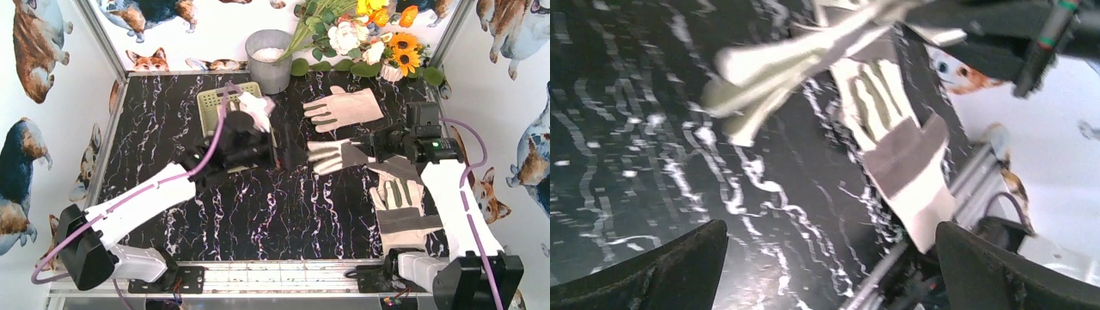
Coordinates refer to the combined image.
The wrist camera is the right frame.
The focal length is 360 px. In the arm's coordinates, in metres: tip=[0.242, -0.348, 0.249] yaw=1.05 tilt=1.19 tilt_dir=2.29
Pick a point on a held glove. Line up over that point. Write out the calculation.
Held glove: pixel (793, 63)
Going straight down, the gripper lands at: (676, 244)
Error right in the picture ~ 0.021 m
Error up in the picture ~ 0.116 m
Picture right, in the arm's axes = (cos(yaw), sin(yaw)) = (cos(1.05), sin(1.05)) = (0.498, 0.867)
Picture up, in the arm's axes = (-sin(yaw), cos(yaw)) = (-0.867, 0.498)
Move = error right * picture right + error up * picture up = 0.021 * (0.498, 0.867) + 0.116 * (-0.867, 0.498) = (-0.090, 0.076) m
New position = tip + move = (0.242, -0.348) + (-0.090, 0.076) = (0.152, -0.272) m
Length of the move = sqrt((-0.090)**2 + 0.076**2) = 0.118 m
Lined up to begin with (within 0.02 m)? 0.118 >= 0.02, so no
